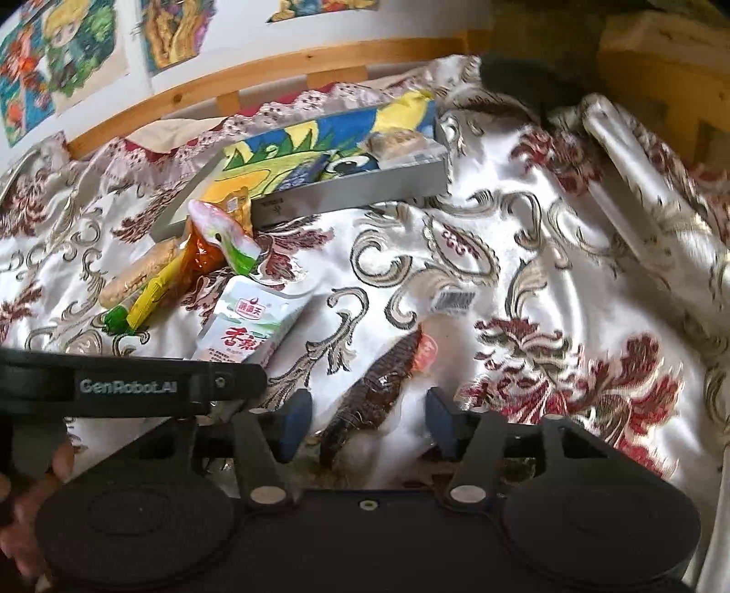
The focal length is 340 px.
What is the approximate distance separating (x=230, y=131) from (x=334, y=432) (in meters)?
0.574

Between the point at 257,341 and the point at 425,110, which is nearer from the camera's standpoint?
the point at 257,341

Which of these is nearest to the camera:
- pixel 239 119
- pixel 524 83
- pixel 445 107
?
pixel 524 83

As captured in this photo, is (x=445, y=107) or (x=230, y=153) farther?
(x=230, y=153)

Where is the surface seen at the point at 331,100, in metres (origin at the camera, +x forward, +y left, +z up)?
(0.493, 0.064, 0.364)

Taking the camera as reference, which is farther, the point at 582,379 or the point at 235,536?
the point at 582,379

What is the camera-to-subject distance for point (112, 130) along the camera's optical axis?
0.508 m

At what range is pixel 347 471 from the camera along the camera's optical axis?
4.74 inches

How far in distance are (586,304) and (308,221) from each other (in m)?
0.235

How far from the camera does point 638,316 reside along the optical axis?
16.7 cm

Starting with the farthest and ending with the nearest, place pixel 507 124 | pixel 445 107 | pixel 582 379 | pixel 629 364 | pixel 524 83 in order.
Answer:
pixel 445 107 > pixel 507 124 > pixel 524 83 > pixel 582 379 > pixel 629 364

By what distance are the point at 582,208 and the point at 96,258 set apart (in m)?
0.599

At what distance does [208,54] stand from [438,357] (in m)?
0.771

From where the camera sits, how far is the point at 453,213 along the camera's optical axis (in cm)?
30.0

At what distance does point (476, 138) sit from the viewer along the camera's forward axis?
35.0 cm

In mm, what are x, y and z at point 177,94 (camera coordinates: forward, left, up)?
(506, 393, 452)

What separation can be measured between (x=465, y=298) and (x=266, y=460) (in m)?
0.170

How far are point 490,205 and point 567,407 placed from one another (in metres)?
0.210

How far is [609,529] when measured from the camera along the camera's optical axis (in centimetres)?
3.9

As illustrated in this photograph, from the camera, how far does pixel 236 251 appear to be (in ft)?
0.785

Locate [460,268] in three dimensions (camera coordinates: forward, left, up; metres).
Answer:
(0.238, -0.065, 0.033)

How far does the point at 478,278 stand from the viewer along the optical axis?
9.09 inches

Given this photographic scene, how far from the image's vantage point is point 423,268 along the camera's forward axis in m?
0.233
